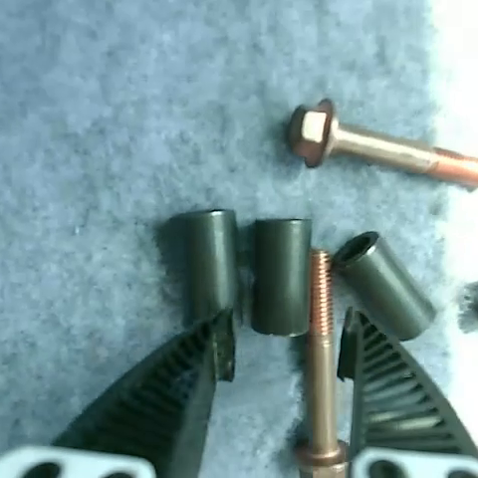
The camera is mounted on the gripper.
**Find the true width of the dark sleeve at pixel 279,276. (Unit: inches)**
0.7

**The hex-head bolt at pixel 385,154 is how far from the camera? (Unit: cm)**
13.7

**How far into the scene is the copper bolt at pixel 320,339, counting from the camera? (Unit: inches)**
5.5

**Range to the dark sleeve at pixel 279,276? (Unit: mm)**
128

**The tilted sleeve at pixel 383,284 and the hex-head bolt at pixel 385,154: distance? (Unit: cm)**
3.9

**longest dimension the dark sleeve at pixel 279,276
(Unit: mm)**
34

